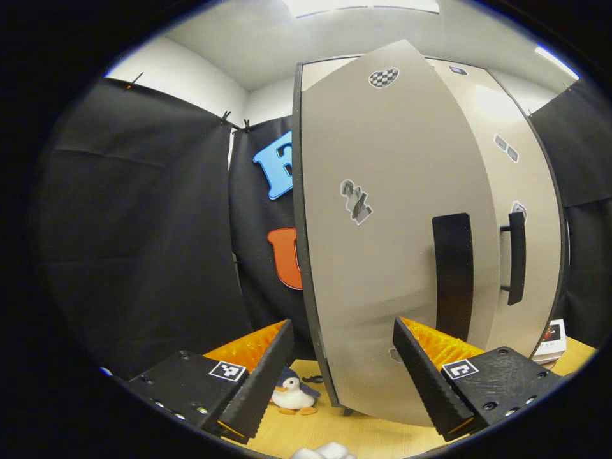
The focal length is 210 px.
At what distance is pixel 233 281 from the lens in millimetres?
915

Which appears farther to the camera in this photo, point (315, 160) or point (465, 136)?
point (315, 160)

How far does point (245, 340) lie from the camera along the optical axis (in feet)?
0.34

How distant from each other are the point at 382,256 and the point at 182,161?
90.0 cm

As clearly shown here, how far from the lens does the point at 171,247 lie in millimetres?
681

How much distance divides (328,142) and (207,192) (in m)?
0.76

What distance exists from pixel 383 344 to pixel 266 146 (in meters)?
1.09

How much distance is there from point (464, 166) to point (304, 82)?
15.75 inches

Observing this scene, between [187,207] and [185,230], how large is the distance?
109 mm

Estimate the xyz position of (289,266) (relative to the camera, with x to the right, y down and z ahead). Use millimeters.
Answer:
(-80, 195, 948)

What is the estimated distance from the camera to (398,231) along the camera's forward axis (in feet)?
0.70

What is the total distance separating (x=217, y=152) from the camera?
0.92 m

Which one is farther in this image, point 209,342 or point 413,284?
point 209,342

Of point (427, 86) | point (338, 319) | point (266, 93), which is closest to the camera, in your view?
point (427, 86)

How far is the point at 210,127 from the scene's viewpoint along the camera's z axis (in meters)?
0.85

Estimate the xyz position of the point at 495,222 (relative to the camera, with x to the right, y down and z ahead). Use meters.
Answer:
(0.177, -0.008, 0.131)

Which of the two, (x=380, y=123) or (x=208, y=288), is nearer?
(x=380, y=123)

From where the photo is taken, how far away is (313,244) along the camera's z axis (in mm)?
307

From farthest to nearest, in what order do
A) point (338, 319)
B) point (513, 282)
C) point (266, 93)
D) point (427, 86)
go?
point (266, 93) > point (338, 319) > point (427, 86) > point (513, 282)

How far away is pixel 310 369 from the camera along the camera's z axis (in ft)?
2.45

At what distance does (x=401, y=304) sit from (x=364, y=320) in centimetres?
6.7

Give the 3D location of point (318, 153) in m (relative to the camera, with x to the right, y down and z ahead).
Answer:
(0.016, -0.136, 0.301)

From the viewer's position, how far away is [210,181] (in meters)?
0.88
